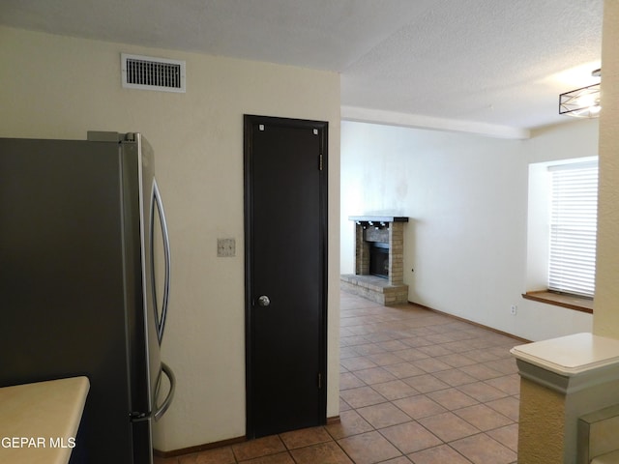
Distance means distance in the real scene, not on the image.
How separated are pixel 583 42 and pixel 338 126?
4.92ft

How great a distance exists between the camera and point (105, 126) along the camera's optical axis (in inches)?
84.3

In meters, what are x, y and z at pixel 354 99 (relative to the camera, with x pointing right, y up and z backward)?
(0.40, 1.18, -3.39)

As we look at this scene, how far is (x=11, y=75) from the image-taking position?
1.96 metres

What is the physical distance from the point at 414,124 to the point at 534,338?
115 inches

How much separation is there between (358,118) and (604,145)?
2.66 metres

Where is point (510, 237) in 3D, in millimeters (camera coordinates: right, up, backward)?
(2538, -67, -4840)

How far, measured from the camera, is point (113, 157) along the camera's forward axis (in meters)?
1.41

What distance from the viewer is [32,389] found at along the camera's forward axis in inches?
52.2

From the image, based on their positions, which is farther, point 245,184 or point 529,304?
point 529,304

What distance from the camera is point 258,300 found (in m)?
2.51

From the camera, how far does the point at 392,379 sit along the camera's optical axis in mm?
3600

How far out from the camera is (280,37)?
207 centimetres

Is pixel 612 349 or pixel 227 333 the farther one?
pixel 227 333

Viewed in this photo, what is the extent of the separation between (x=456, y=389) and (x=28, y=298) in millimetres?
3296

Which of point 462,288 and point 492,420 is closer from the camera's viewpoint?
point 492,420

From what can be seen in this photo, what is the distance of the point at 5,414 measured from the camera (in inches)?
46.3

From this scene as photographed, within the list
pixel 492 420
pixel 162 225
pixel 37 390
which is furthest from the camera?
pixel 492 420

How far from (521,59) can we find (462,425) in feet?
8.40

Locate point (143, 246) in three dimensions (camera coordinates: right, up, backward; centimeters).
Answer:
(-65, -6, -150)

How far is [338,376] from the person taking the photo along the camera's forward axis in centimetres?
277

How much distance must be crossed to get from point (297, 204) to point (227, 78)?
90 cm

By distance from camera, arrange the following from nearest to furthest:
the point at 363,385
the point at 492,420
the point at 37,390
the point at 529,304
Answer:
the point at 37,390, the point at 492,420, the point at 363,385, the point at 529,304
